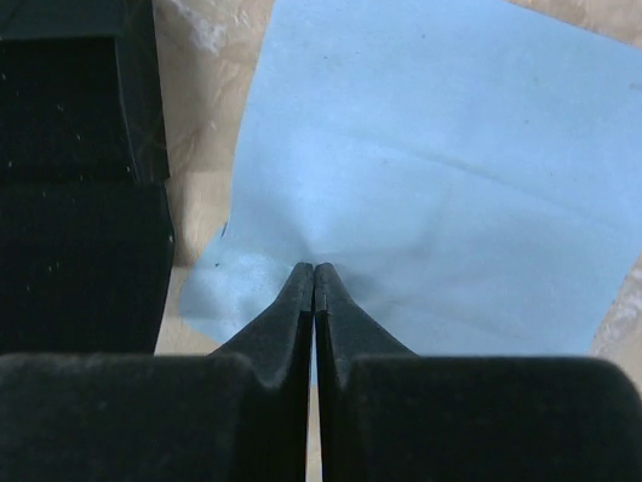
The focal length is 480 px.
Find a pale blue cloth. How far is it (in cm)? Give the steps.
Location: (468, 170)
Edges: (240, 129), (639, 254)
Size in the image = sqrt((639 - 240)^2 + (254 - 129)^2) = 418 px
Actual size: about 13.4 cm
Distance from the camera = focal length * actual size / size in the image = 480 * 13.4 / 418 = 15.4 cm
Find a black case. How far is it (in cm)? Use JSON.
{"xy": [36, 144], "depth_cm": 14.0}
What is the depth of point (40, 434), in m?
0.03
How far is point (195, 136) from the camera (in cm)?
14.2
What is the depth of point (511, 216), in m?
0.15
